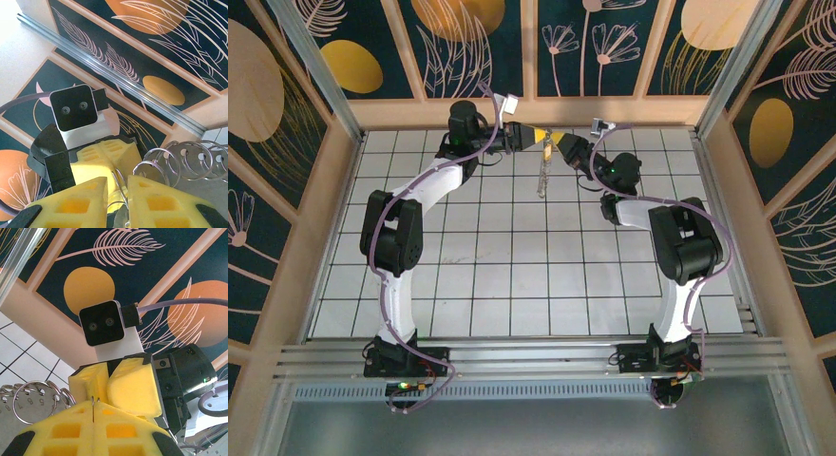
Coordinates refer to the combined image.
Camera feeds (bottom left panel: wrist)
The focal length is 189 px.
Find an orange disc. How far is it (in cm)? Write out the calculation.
Location: (89, 290)
Edges: (64, 297), (111, 276)
Size in the image = sqrt((111 - 64)**2 + (297 - 276)**2) = 51 px
Actual size ~ 17.8 cm
Distance = focal length * actual size / size in the image = 189 * 17.8 / 51 = 66.0 cm
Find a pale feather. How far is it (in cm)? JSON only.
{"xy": [121, 247], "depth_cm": 58.7}
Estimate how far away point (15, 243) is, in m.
0.583
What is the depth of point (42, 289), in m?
0.668
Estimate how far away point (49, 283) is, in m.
0.657
